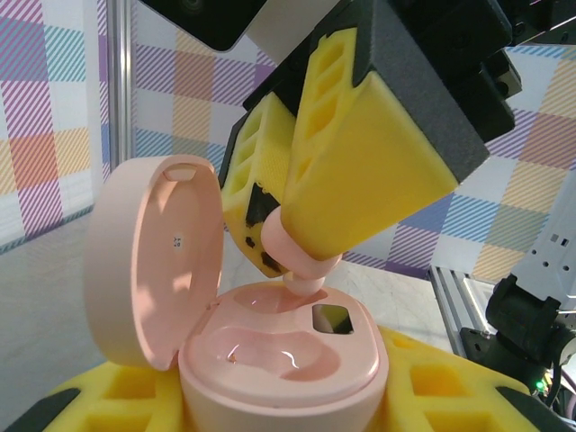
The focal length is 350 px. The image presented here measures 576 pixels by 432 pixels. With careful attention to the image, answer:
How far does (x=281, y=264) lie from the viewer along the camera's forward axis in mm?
83

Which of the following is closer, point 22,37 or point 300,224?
point 300,224

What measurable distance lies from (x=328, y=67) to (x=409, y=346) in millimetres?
72

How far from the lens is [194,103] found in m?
0.759

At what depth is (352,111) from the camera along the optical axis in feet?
0.233

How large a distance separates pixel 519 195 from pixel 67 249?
832 mm

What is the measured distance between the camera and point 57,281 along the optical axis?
1.688 feet

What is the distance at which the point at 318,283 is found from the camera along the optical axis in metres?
0.089

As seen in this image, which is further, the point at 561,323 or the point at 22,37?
the point at 22,37

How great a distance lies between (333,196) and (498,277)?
80.7 centimetres

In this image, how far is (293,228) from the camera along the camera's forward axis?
76 mm

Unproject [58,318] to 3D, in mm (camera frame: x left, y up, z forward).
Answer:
(288, -130, 449)

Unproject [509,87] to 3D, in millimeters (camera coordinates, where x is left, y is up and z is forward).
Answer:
(-80, 46, 123)

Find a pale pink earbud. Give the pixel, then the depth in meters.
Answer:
(292, 256), 0.080 meters

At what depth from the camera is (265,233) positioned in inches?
3.17

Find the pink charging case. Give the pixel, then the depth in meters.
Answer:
(279,360), 0.064 meters

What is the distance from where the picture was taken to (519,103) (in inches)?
24.56

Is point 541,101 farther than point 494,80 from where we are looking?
Yes

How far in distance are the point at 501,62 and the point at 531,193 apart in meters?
0.683
